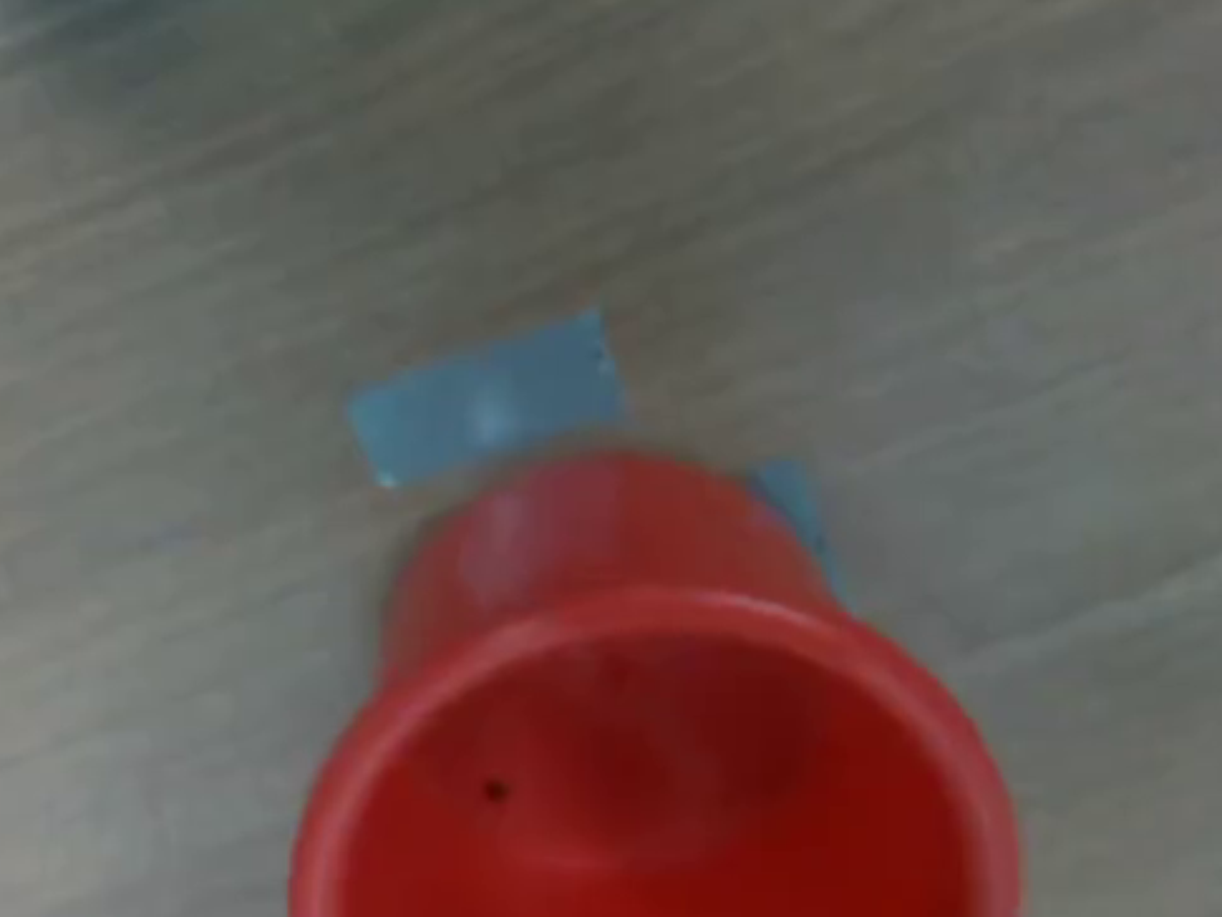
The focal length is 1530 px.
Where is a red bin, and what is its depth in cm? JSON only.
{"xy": [646, 797], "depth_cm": 27.4}
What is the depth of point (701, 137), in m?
0.236
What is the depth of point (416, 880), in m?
0.243
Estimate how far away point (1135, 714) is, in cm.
27.7
